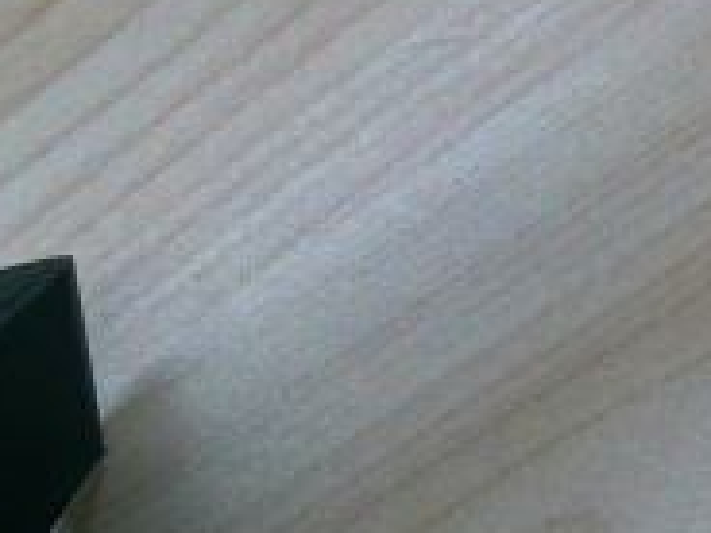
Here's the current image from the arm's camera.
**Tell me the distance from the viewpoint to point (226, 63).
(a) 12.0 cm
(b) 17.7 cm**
a

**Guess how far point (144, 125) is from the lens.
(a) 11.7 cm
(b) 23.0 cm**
a

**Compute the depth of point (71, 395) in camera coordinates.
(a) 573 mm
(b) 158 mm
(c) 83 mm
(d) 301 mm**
c

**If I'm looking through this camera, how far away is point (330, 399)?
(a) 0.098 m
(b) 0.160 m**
a

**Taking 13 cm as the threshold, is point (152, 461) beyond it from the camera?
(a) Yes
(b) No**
b

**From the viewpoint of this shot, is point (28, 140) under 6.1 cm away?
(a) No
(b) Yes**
a

